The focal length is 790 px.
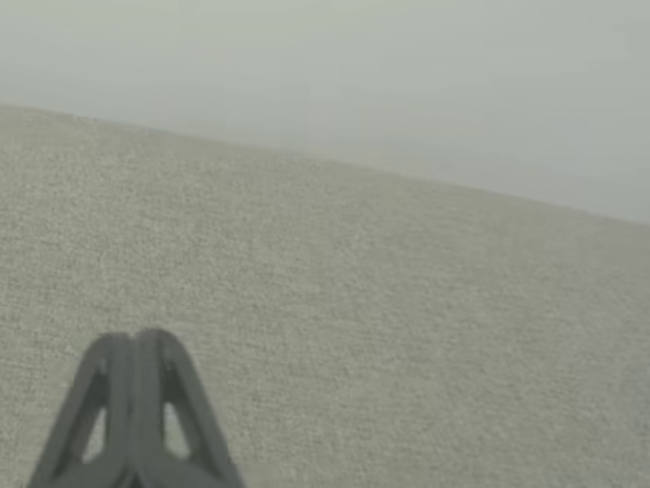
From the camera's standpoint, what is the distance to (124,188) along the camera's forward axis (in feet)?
1.200

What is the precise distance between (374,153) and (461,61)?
0.094m

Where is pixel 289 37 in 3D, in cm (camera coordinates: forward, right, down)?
(60.0, -2.8, -15.2)

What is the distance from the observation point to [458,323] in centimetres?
34.6

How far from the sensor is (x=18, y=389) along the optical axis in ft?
0.770

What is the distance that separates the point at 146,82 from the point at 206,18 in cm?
6.6

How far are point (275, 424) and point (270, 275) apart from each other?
0.284ft

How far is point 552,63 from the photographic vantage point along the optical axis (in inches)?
25.79

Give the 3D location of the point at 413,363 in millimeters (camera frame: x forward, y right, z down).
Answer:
(311, 32, 45)

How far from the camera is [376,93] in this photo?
2.102 feet

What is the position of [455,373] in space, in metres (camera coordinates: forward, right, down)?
(0.315, 0.048, 0.049)

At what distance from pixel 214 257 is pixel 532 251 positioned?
177 mm

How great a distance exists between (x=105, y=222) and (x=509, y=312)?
0.180 metres

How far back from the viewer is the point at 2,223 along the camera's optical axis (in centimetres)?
30.6

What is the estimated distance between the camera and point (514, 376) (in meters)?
0.325

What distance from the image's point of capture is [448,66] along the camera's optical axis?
64.0cm

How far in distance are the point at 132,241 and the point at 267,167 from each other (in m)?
0.126

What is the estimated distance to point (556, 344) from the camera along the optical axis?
0.356m
